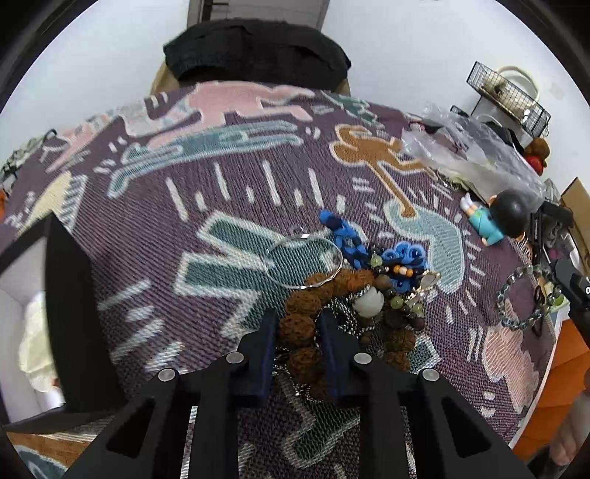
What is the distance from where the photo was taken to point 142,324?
11.2cm

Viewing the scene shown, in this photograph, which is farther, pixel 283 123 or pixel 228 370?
pixel 283 123

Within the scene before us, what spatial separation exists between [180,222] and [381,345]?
6.64 inches

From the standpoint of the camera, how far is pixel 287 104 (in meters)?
0.31

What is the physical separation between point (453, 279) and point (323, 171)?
0.17m

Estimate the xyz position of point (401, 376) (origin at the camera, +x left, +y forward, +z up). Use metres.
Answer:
(-0.038, 0.068, -0.043)

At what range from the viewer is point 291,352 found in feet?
0.35

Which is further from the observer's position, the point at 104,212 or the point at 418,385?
the point at 104,212

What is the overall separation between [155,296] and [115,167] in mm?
172

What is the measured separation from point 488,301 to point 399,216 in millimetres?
138

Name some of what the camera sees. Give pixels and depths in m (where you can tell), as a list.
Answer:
- white bead (369,304): 0.126 m
- open black box (63,313)
- patterned purple cloth (240,206): 0.175 m
- clear bangle (306,262)
- clear plastic bag (468,155)
- black garment (254,52)

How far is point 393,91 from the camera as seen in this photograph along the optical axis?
2.522 feet

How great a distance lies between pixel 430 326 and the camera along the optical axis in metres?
0.15

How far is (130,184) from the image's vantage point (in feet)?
0.55

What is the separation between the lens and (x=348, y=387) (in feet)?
0.21

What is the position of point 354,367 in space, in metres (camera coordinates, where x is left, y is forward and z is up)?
(-0.020, 0.072, -0.040)

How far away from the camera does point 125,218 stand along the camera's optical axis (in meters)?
0.15

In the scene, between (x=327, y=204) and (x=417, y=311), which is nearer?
(x=417, y=311)
